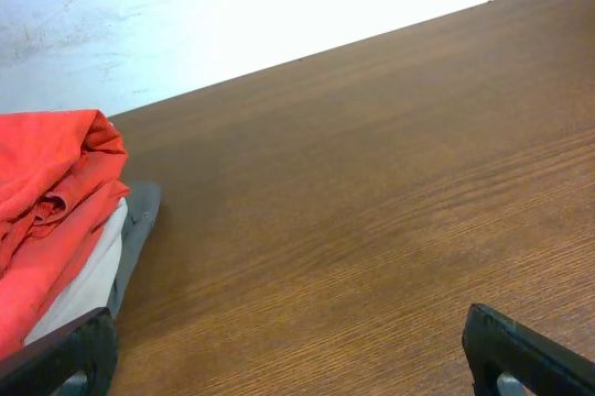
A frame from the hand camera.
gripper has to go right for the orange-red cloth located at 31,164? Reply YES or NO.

NO

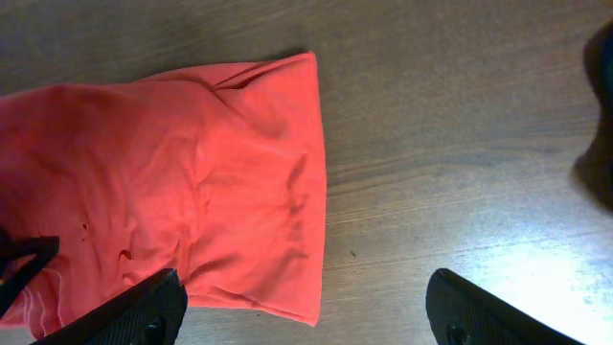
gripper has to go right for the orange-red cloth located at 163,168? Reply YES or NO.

NO

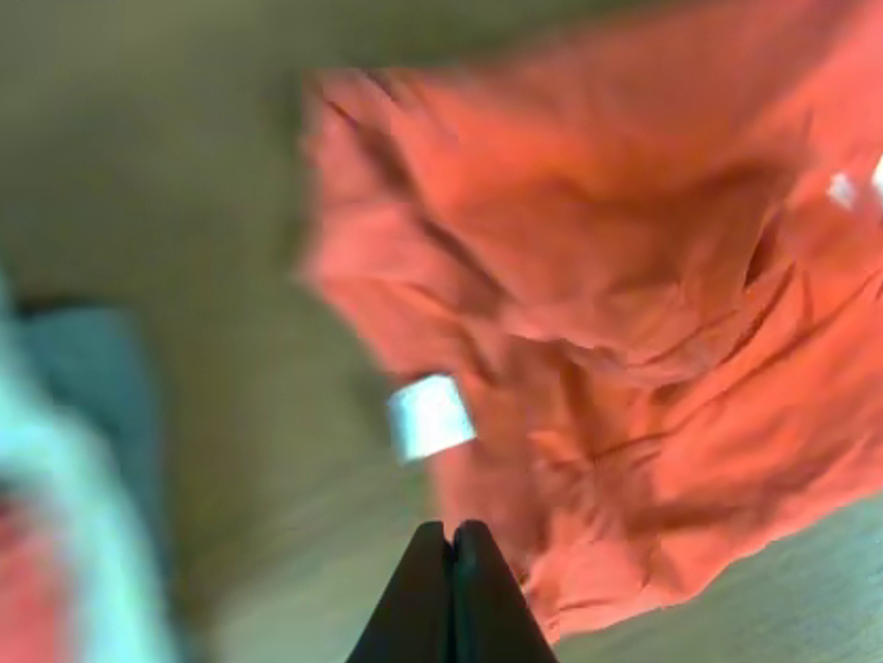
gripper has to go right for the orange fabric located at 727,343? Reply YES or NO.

YES

